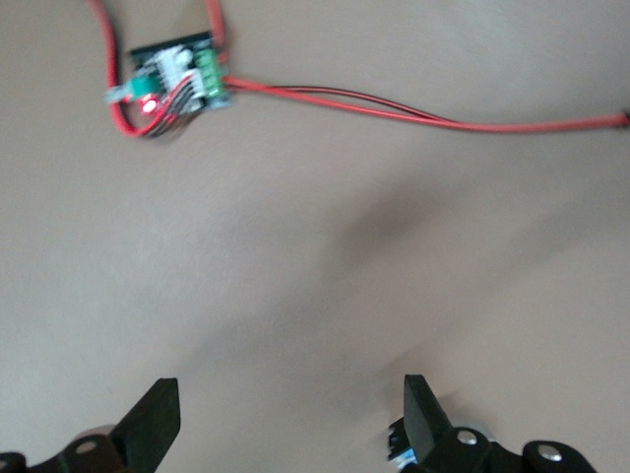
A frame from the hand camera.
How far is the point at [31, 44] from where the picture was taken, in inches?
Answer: 8.2in
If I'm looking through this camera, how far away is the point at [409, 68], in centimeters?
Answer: 18.4cm
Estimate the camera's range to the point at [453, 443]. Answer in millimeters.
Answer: 102mm
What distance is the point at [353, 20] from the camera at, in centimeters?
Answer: 18.1cm
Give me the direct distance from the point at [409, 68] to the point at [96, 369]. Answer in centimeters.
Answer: 28.4cm
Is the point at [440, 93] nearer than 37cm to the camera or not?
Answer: yes
